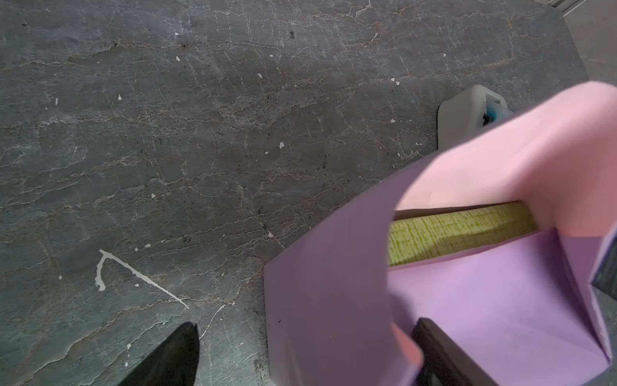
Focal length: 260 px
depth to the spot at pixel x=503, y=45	425 millimeters.
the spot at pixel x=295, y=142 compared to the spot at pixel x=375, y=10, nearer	The spot at pixel x=295, y=142.
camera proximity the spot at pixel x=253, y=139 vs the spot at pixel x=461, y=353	The spot at pixel x=461, y=353.
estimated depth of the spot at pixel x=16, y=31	192 millimeters.
